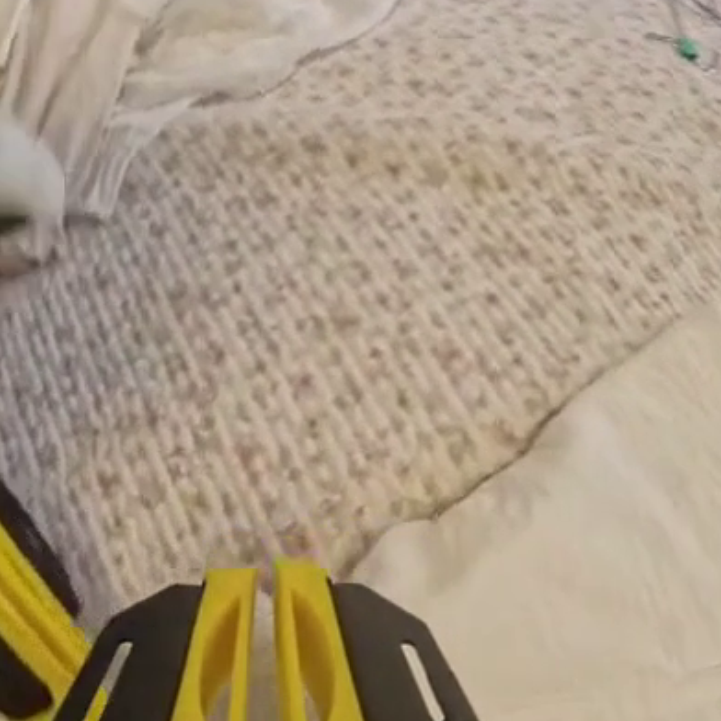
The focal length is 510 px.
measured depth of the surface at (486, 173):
14 inches
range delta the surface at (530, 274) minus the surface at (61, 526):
3 inches
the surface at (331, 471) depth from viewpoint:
10 inches
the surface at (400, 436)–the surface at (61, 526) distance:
7 inches
